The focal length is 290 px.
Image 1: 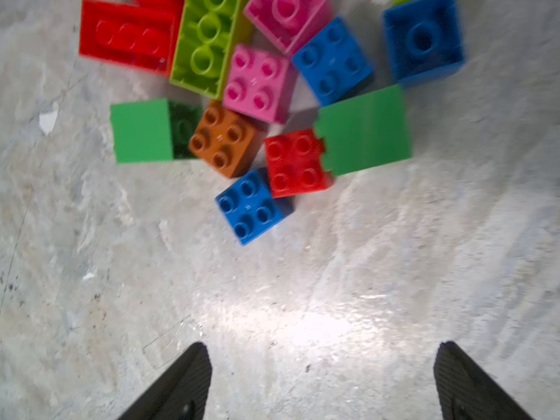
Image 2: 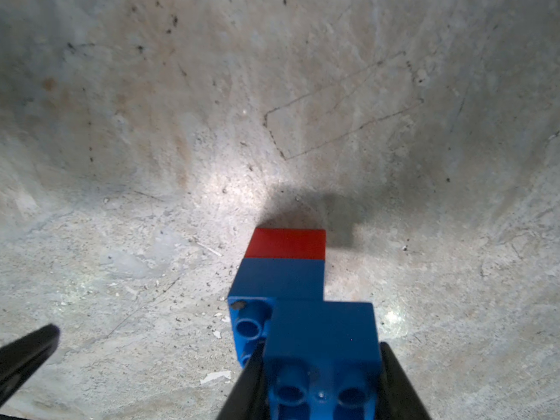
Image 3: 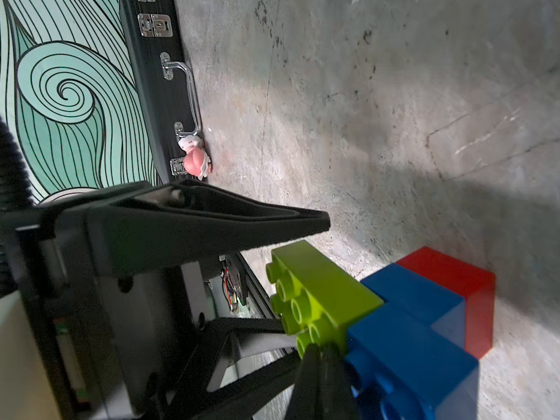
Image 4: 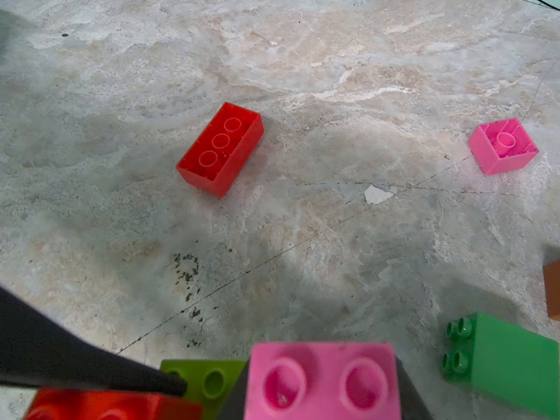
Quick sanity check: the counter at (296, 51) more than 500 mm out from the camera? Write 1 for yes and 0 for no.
0
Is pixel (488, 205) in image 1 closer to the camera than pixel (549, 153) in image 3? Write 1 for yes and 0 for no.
0
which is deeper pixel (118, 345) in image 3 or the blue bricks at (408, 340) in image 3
pixel (118, 345) in image 3
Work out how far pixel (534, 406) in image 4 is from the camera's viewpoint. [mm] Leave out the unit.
120
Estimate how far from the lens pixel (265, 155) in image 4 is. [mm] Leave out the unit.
230
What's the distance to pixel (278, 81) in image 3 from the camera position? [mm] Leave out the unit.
204
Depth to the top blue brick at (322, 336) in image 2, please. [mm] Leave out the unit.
86
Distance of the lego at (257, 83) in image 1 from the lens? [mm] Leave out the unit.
161
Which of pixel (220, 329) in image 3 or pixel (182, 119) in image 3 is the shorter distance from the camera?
pixel (220, 329) in image 3
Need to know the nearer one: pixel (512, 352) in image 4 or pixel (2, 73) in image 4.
pixel (512, 352) in image 4
